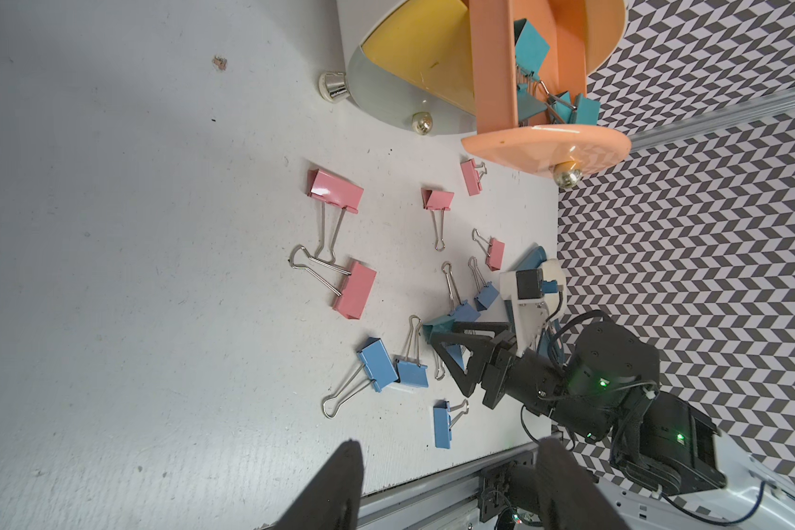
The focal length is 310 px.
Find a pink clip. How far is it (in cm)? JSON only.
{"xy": [331, 189], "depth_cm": 31.0}
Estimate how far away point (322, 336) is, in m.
0.309
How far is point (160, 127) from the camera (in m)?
0.220
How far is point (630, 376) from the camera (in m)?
0.268
